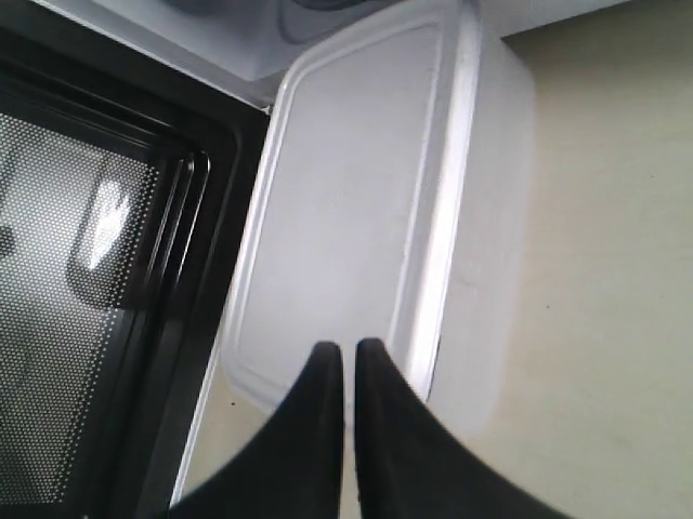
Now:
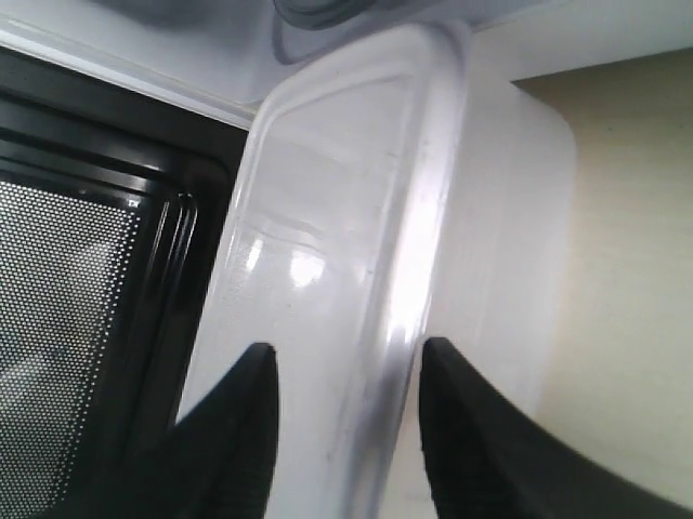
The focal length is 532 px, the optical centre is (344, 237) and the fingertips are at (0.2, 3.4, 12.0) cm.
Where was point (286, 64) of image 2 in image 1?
[295, 44]
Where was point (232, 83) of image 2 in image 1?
[242, 63]
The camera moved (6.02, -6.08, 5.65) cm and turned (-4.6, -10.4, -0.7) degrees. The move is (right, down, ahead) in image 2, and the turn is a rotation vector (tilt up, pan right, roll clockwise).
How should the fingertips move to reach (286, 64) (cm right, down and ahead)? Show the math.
In image 1: (295, 44)
Lens distortion: small
Without the rotation = (295, 44) rotated by (4.6, 10.4, 0.7) degrees = (395, -6)
Disparity in x = 395 - 286 = 109 px
Pixels from centre = 395 - 344 = 51 px
Depth = (focal length * move right - pixels from centre * move ahead) / disparity = (532 * 6.02 - 51 * 5.65) / 109 = (3202.64 - 288.15) / 109 = 2914.49 / 109 = 26.7 cm
Right of the camera = (x - centre x) * depth / focal length = (286 - 344) * 26.7 / 532 = -2.9 cm
Down from the camera = (y - centre y) * depth / focal length = (64 - 237) * 26.7 / 532 = -8.7 cm
Offset = (right, down, depth) - fingertips = (-2.9, -8.7, 26.7) - (0.2, 3.4, 12.0) = (-3.1, -12.1, 14.7) cm
Between the fingers? no
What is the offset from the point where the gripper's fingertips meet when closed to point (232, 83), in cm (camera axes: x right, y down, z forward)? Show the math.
In image 1: (242, 63)
Lens distortion: small
Without the rotation = (242, 63) rotated by (4.6, 10.4, 0.7) degrees = (341, 17)
Disparity in x = 341 - 232 = 109 px
Pixels from centre = 341 - 344 = -3 px
Depth = (focal length * move right - pixels from centre * move ahead) / disparity = (532 * 6.02 - (-3) * 5.65) / 109 = (3202.64 - (-16.95)) / 109 = 3219.59 / 109 = 29.5 cm
Right of the camera = (x - centre x) * depth / focal length = (232 - 344) * 29.5 / 532 = -6.2 cm
Down from the camera = (y - centre y) * depth / focal length = (83 - 237) * 29.5 / 532 = -8.5 cm
Offset = (right, down, depth) - fingertips = (-6.2, -8.5, 29.5) - (0.2, 3.4, 12.0) = (-6.4, -11.9, 17.5) cm
Between the fingers? no
